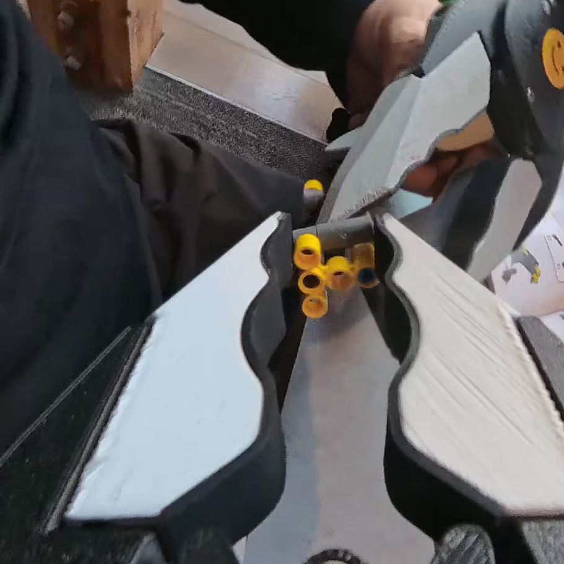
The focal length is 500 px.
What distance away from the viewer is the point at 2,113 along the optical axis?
0.21 metres

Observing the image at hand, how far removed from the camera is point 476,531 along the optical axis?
0.194 feet

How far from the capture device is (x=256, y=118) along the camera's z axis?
114.7cm

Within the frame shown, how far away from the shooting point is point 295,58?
29.7 centimetres

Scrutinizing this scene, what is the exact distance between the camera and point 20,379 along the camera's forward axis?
20.5 centimetres

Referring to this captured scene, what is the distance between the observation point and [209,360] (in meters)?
0.09

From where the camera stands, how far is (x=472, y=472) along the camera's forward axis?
2.60 inches
